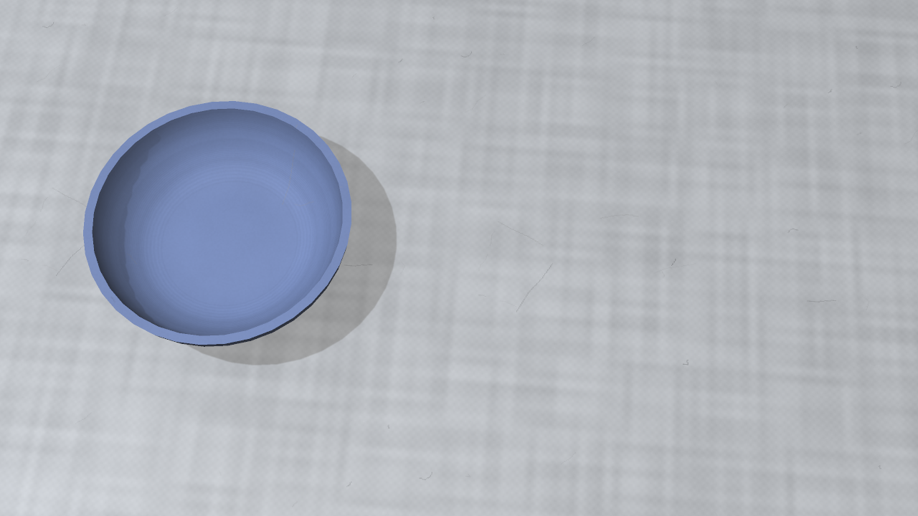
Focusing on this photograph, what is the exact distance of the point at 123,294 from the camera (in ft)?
1.260

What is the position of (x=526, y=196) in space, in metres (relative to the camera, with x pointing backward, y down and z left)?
(-0.416, -0.022, -0.024)

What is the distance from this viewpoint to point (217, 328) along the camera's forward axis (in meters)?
0.387

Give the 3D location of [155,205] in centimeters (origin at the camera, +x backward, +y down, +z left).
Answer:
(-40.8, -1.9, 10.7)

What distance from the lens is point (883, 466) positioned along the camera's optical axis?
0.378 metres

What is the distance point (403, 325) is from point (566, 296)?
58 mm

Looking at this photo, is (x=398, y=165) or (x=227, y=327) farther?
(x=398, y=165)

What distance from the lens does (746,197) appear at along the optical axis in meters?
0.416

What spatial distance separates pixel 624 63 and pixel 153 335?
200 mm

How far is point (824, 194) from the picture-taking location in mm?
416

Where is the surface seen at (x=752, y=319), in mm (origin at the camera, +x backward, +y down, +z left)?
(-398, 21, -101)

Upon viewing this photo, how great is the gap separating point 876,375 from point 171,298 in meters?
0.241

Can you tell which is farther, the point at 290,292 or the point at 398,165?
the point at 398,165

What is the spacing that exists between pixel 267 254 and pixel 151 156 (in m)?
0.053

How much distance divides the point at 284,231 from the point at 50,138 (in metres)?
0.097

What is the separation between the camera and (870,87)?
43.3 cm

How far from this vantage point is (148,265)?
0.400 metres

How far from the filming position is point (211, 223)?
1.339ft

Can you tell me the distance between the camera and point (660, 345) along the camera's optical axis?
0.394 meters

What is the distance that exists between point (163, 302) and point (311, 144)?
0.242 feet
